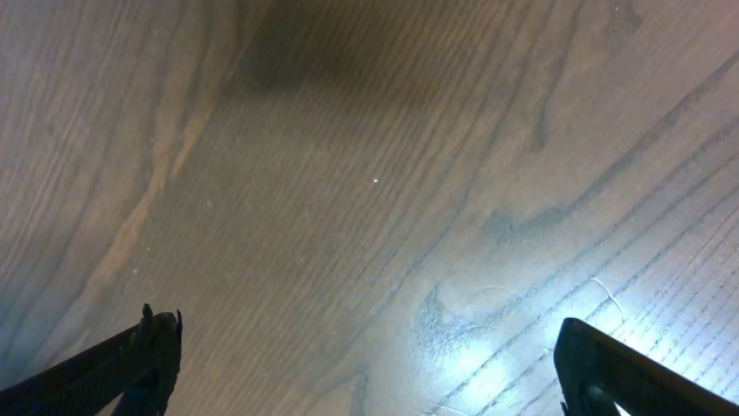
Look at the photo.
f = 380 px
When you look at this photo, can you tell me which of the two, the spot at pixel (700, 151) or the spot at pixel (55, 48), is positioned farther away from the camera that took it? The spot at pixel (55, 48).
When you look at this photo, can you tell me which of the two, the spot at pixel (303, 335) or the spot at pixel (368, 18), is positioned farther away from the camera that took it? The spot at pixel (303, 335).
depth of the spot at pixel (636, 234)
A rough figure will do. 21cm.
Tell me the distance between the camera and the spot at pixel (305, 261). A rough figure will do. 25cm.
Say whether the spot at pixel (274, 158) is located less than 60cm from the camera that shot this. Yes.
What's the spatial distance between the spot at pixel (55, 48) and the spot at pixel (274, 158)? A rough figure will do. 18cm.
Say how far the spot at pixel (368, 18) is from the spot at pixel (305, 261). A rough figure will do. 15cm.
